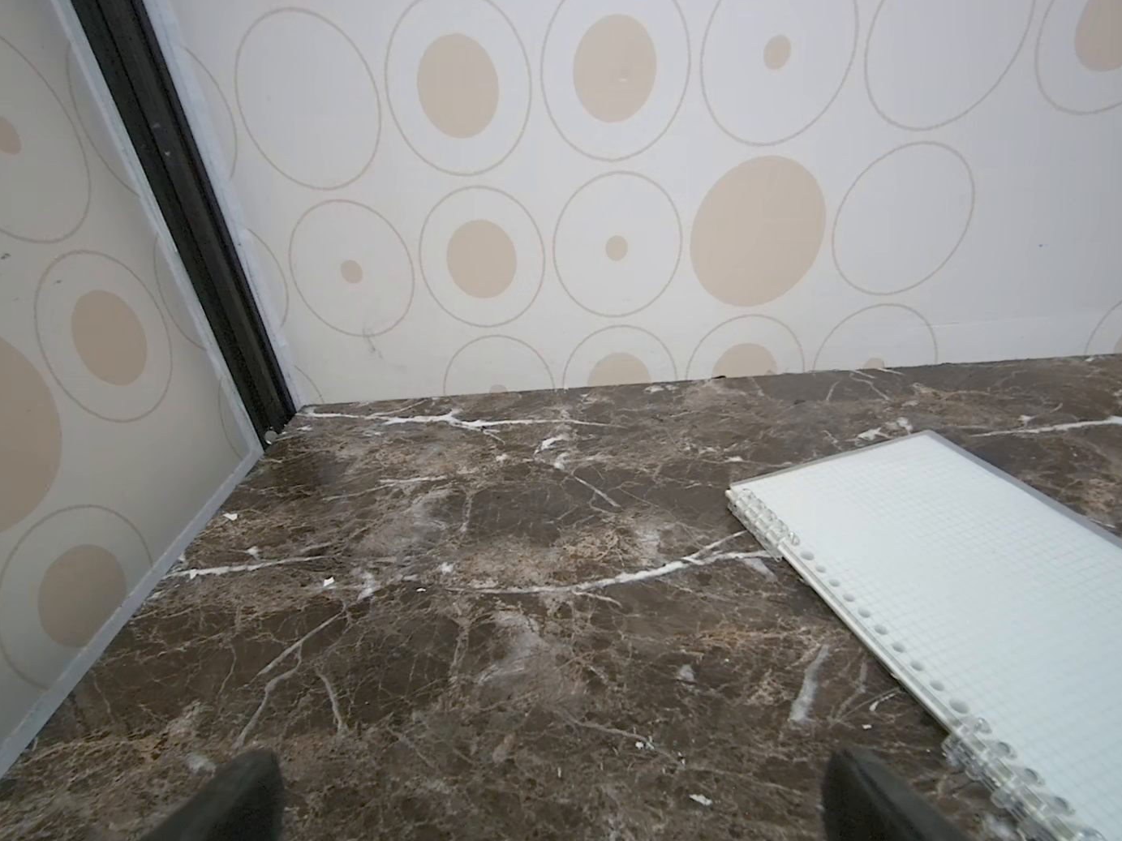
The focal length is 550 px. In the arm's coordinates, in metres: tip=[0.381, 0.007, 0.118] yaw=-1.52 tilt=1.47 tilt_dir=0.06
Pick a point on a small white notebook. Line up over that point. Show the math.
Small white notebook: at (1025, 627)
Going straight down, the gripper lands: below the image
Offset right in the image ≈ 0.201 m
Offset up in the image ≈ 0.114 m
Image right, in the arm's axes = (cos(yaw), sin(yaw)) = (cos(-1.52), sin(-1.52)) = (0.051, -0.999)
Image up, in the arm's axes = (-sin(yaw), cos(yaw)) = (0.999, 0.051)
Move = offset right × image right + offset up × image up = 0.201 × (0.051, -0.999) + 0.114 × (0.999, 0.051) = (0.124, -0.195) m
Target = tip + move = (0.381, 0.007) + (0.124, -0.195) = (0.505, -0.188) m
Distance to move = √(0.124² + (-0.195)²) = 0.231 m
Already lined up (within 0.02 m)? 0.231 ≥ 0.02, so no
